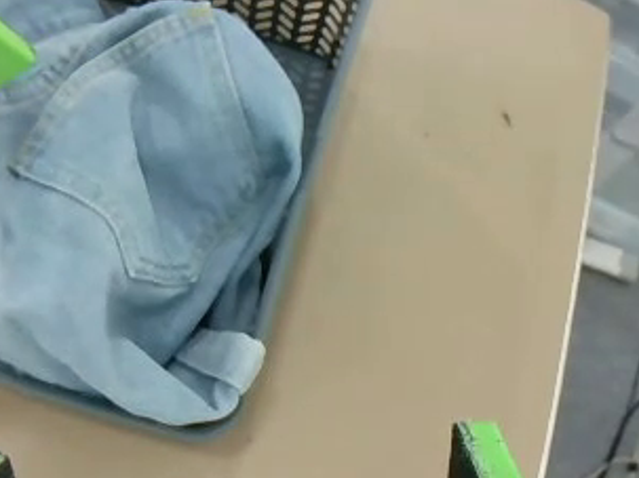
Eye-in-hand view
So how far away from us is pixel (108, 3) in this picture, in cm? About 53.5 cm
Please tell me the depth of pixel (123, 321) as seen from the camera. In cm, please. About 31.9 cm
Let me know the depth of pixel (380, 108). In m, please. About 0.532 m
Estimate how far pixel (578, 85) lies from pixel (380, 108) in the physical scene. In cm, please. About 16.0 cm
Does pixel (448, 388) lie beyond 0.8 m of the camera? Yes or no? No
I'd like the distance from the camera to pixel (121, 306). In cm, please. About 31.5 cm
